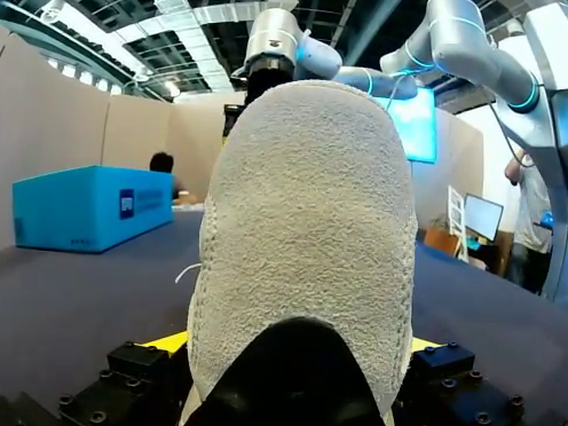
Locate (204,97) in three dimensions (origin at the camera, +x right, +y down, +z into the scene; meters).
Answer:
(-0.870, -1.282, 2.354)

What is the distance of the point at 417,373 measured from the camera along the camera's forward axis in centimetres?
5.9

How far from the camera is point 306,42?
1.395 feet

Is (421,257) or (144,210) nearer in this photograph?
(421,257)

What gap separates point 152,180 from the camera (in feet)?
1.698

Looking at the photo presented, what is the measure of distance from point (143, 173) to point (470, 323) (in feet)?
1.967

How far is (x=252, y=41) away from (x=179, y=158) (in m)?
2.327

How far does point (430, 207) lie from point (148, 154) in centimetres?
292.5

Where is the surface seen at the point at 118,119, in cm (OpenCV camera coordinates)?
(-166.1, -99.6, 190.2)

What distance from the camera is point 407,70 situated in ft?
1.902

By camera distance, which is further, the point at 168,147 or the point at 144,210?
the point at 168,147

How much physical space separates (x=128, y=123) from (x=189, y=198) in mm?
1163

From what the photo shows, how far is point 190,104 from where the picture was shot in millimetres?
2376

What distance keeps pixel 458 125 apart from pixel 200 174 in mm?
2884

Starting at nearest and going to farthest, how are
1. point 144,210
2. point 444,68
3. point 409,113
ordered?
1. point 444,68
2. point 144,210
3. point 409,113

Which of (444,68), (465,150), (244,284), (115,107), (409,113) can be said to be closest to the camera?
(244,284)

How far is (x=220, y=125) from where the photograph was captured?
7.715 feet

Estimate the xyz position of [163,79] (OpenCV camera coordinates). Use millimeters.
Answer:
(-2901, -3309, 4695)

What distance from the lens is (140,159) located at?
220.7cm

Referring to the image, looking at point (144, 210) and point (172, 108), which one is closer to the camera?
point (144, 210)

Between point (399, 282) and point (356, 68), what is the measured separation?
708mm

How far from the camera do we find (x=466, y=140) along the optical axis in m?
2.126

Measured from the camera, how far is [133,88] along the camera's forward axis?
455.9 centimetres
